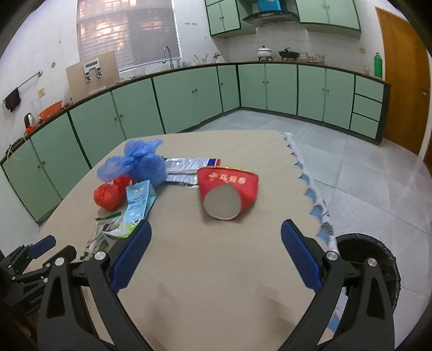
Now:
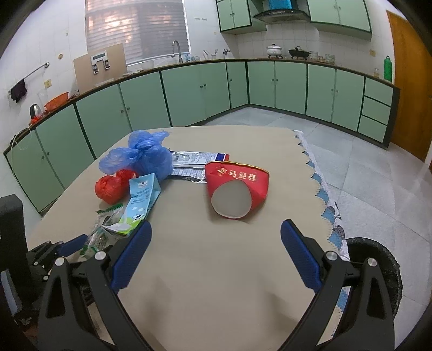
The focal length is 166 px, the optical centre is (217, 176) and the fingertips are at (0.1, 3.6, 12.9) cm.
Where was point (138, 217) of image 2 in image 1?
[136, 221]
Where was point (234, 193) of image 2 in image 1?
[225, 196]
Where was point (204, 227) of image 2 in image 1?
[199, 230]
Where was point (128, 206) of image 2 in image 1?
[126, 212]
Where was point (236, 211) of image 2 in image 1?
[228, 212]
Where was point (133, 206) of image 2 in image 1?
[131, 211]
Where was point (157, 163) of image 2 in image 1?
[152, 170]
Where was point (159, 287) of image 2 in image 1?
[161, 291]
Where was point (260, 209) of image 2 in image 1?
[251, 210]
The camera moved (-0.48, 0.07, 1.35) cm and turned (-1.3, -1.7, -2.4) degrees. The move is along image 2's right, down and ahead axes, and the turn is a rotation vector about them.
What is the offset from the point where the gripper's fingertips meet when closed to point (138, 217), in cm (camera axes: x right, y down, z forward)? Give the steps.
In image 1: (136, 221)
Lens distortion: too large to triangulate
Depth by eye ≈ 18.7 cm
Right of the camera ≈ -9.9 cm
Down from the camera ≈ 5.1 cm
From the fingertips = (right, down, depth) - fingertips = (-9.9, 5.1, 18.7) - (0.1, 3.6, 12.9) = (-10.0, 1.5, 5.8) cm
Would closing now pinch that exact spot? no
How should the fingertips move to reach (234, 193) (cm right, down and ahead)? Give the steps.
In image 1: (225, 196)
Lens distortion: small
Without the rotation = (225, 196) rotated by (1.3, 1.7, 2.4) degrees = (229, 193)
Disparity in x = 229 - 234 = -5 px, too small to triangulate
Depth by eye ≈ 17.7 cm
Right of the camera = (x - centre x) × depth / focal length = (234 - 217) × 17.7 / 166 = 1.8 cm
Down from the camera = (y - centre y) × depth / focal length = (193 - 176) × 17.7 / 166 = 1.8 cm
From the fingertips = (right, down, depth) - fingertips = (1.8, 1.8, 17.7) - (0.1, 3.6, 12.9) = (1.7, -1.8, 4.8) cm
Would closing now pinch that exact spot? no
